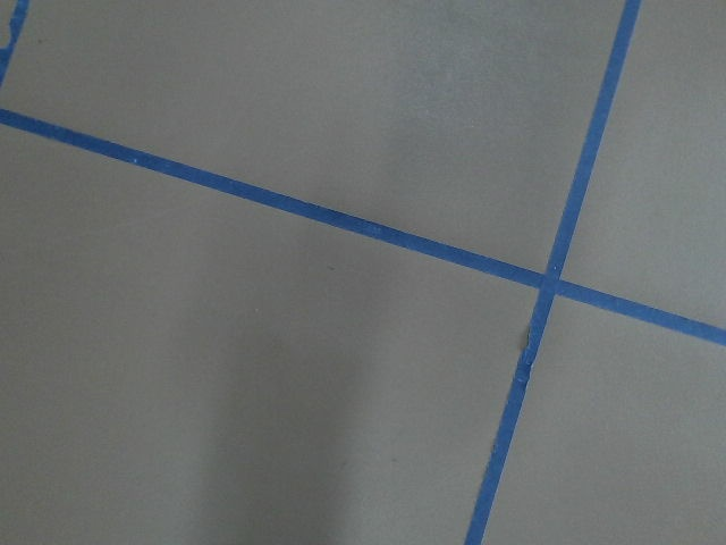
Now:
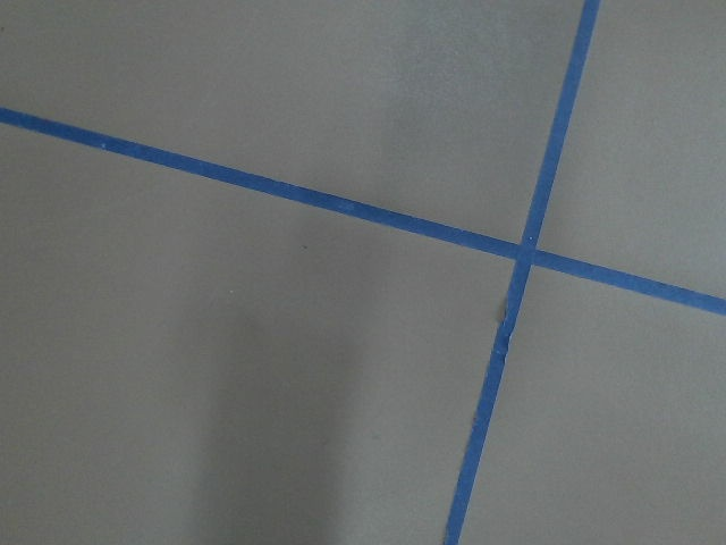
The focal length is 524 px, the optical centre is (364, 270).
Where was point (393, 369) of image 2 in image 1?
[414, 393]
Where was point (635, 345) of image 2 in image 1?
[655, 378]
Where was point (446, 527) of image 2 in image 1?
out of view
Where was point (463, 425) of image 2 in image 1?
[482, 451]
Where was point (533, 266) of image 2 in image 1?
[557, 296]
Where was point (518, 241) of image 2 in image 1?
[543, 270]
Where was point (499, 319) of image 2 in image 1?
[521, 347]
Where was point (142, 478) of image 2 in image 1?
[161, 492]
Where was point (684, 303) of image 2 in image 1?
[705, 338]
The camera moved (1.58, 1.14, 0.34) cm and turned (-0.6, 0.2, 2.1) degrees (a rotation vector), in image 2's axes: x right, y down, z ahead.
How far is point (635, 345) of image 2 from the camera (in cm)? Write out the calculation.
Match in image 1: (655, 378)
Lens distortion: small
Without the rotation = (655, 378) rotated by (0.6, -0.2, -2.1) degrees = (656, 361)
Shift in x = 656 - 635 = 21 px
Pixels from centre = 656 - 364 = 292 px
Depth = (focal length × move right - pixels from centre × move ahead) / shift = (524 × 1.58 - 292 × 0.34) / 21 = (827.92 - 99.28) / 21 = 728.64 / 21 = 34.7 cm
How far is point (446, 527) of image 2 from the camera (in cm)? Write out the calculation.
Match in image 1: out of view, so can't triangulate
Depth by eye ≈ 33.7 cm
